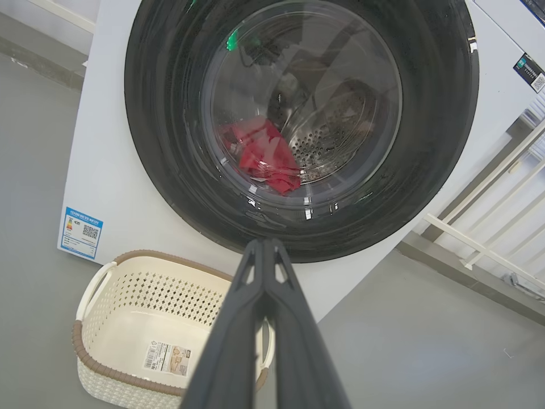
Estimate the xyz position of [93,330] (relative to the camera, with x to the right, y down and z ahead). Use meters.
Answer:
(-0.272, 0.192, 0.412)

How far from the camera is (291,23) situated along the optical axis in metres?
0.351

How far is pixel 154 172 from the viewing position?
0.392m

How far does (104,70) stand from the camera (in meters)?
0.345

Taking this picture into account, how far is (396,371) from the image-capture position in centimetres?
72.8

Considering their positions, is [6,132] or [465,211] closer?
[6,132]

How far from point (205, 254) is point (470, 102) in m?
0.467

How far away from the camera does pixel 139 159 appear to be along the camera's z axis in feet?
1.326

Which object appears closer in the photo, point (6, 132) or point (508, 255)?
point (6, 132)

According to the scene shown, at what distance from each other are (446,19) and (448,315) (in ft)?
3.861

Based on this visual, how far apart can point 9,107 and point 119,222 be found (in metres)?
0.597

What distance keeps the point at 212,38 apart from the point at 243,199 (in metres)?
0.225

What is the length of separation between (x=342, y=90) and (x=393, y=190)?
0.551 feet

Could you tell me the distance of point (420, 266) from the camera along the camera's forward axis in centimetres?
133.9

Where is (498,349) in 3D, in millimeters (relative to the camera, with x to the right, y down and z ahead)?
(914, 589, 1080)

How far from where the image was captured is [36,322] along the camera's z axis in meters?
0.403

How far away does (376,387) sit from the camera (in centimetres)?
64.9

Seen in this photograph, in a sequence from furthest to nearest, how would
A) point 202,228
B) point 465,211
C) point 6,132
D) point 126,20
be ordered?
point 465,211
point 6,132
point 202,228
point 126,20

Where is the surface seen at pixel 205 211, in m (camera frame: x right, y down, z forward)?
(-0.102, 0.010, 0.418)

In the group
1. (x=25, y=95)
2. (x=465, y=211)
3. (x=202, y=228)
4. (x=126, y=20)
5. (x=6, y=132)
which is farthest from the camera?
(x=465, y=211)

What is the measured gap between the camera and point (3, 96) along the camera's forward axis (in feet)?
2.361

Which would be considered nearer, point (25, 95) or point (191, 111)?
point (191, 111)
